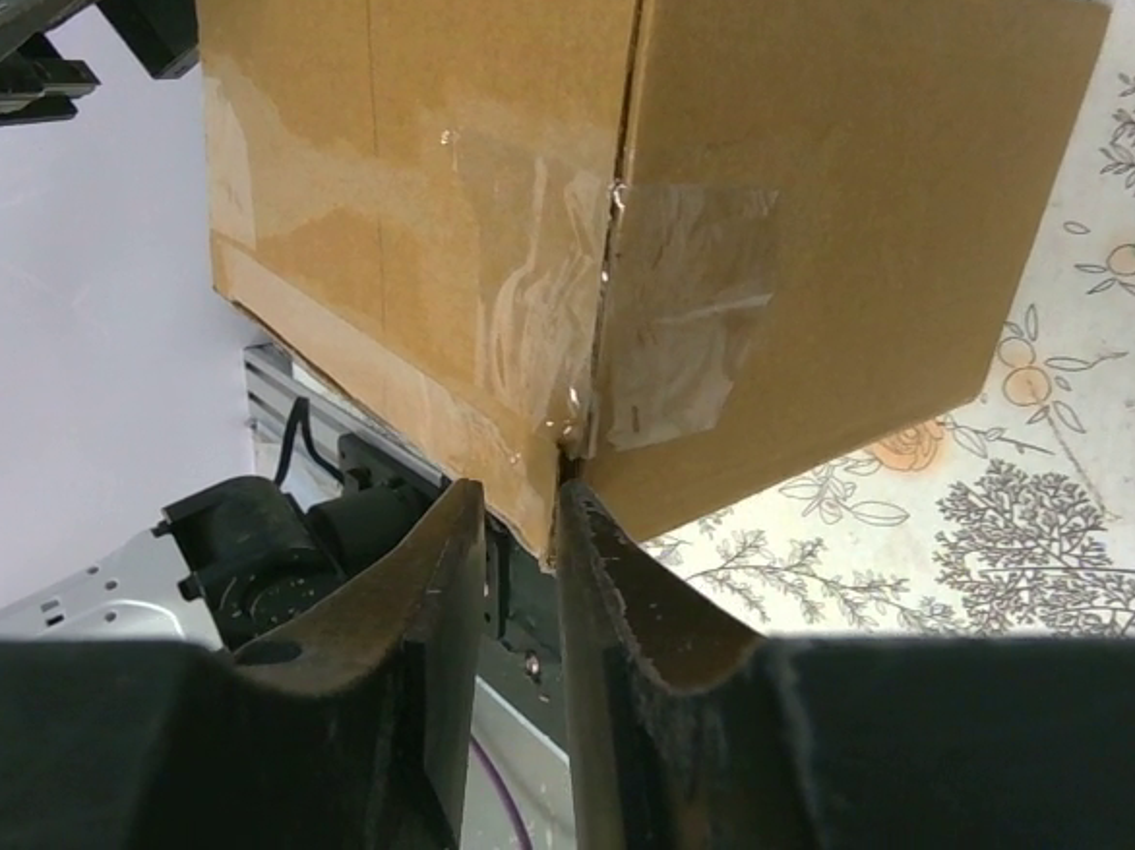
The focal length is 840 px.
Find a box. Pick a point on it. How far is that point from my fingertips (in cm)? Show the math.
Where the fingertips would meet: at (518, 498), depth: about 14.9 cm
Box: at (632, 161), depth: about 12.7 cm
Ahead = object depth - fingertip depth = 12.7 - 14.9 = -2.2 cm
Right of the fingertips: about 1.7 cm
Down from the fingertips: about -5.4 cm
Distance = sqrt(ahead^2 + right^2 + down^2) = sqrt((-2.2)^2 + 1.7^2 + (-5.4)^2) = 6.1 cm
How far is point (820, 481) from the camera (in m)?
0.300
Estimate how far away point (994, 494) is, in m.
0.251
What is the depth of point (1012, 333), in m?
0.238
